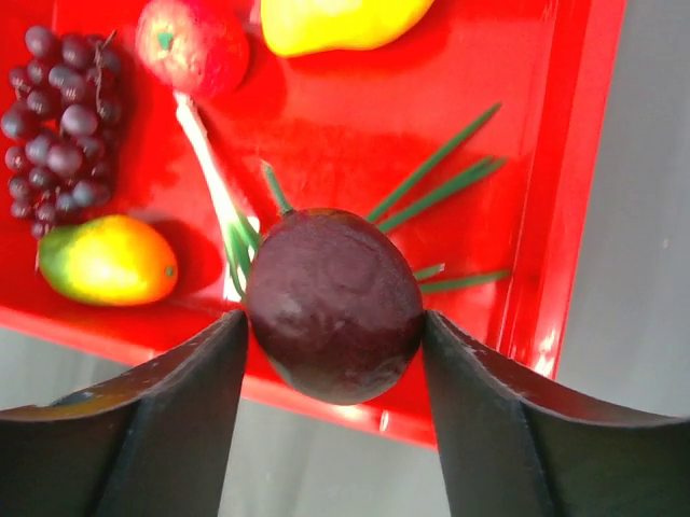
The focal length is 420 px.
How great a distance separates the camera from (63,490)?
55mm

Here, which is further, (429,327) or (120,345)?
(120,345)

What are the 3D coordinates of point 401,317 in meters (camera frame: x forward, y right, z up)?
(0.128, 0.017, -0.017)

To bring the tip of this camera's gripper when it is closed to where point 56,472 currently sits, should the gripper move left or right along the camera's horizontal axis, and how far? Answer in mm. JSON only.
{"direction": "left", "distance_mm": 32}

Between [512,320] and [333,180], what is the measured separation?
146 mm

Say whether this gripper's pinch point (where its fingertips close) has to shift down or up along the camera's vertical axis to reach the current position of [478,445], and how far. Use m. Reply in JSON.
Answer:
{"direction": "down", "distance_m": 0.019}

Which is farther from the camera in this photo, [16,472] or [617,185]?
[617,185]

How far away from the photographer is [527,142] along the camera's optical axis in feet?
0.84

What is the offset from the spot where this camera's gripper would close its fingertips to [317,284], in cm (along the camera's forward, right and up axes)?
(-2.7, -0.4, 1.4)

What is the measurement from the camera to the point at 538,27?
25.1cm

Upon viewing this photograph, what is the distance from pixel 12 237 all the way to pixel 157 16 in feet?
0.77

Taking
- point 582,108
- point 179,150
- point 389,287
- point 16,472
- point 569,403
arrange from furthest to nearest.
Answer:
1. point 179,150
2. point 582,108
3. point 389,287
4. point 569,403
5. point 16,472

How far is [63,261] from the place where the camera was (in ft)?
0.98

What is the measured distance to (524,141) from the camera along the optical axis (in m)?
0.26

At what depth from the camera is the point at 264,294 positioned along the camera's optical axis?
5.01 inches

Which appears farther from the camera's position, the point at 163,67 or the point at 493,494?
the point at 163,67

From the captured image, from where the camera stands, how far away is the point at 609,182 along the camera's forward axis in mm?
247

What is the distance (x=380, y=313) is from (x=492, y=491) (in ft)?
0.18

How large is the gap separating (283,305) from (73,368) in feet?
1.15

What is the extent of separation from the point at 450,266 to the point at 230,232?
0.479ft

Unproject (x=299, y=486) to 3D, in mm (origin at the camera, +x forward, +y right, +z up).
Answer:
(317, -35, -169)

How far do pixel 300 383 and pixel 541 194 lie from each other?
16.5 centimetres

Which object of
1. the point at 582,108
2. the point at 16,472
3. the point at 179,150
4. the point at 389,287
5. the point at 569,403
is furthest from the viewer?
the point at 179,150

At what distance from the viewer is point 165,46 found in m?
0.25

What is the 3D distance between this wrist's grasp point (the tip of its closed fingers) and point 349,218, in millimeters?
37

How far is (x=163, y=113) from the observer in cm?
32.9

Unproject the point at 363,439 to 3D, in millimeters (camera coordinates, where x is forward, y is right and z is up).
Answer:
(300, 14, -127)
